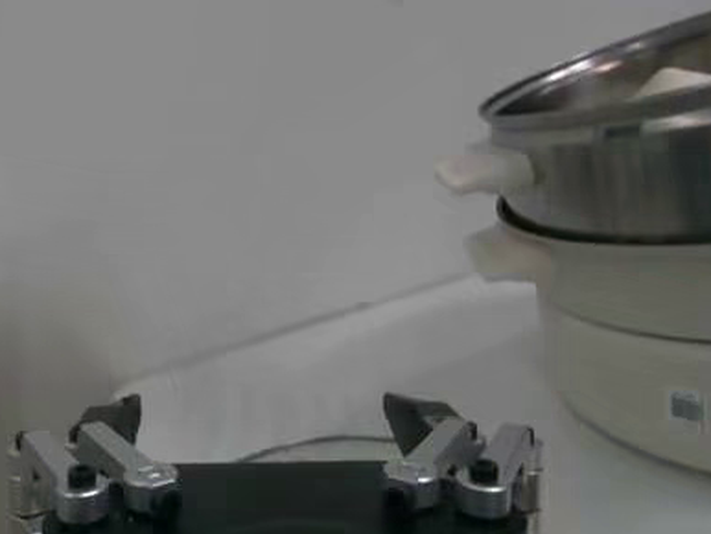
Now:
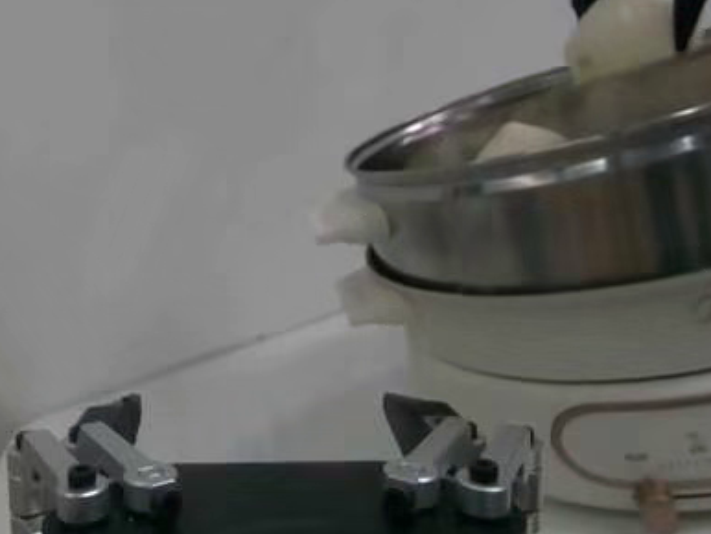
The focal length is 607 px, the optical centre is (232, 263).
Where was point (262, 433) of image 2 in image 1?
[371, 398]
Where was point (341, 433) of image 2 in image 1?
[457, 400]
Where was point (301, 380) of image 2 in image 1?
[409, 347]
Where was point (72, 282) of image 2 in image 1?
[176, 245]
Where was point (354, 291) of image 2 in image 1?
[487, 248]
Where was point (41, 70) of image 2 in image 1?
[151, 33]
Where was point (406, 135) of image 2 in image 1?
[546, 84]
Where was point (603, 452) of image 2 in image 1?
out of view
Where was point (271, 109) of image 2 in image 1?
[383, 69]
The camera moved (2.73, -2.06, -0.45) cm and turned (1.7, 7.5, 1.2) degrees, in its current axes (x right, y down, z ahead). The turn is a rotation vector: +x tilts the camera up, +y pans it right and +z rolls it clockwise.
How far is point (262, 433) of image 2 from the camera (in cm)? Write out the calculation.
Match in image 1: (371, 398)
Lens distortion: small
With the camera's turn undone = (371, 398) rotated by (-1.7, -7.5, -1.2) degrees = (293, 412)
Shift in x = 293 - 262 = 31 px
Pixels from centre = 293 - 232 = 61 px
Depth = (focal length × move right - pixels from centre × move ahead) / shift = (607 × 2.73 - 61 × (-0.45)) / 31 = (1657.11 - (-27.45)) / 31 = 1684.56 / 31 = 54.3 cm
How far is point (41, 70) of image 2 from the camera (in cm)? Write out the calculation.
Match in image 1: (151, 33)
Lens distortion: small
With the camera's turn undone = (151, 33) rotated by (-1.7, -7.5, -1.2) degrees = (65, 50)
Shift in x = 65 - 41 = 24 px
Pixels from centre = 65 - 232 = -167 px
Depth = (focal length × move right - pixels from centre × move ahead) / shift = (607 × 2.73 - (-167) × (-0.45)) / 24 = (1657.11 - 75.15) / 24 = 1581.96 / 24 = 65.9 cm
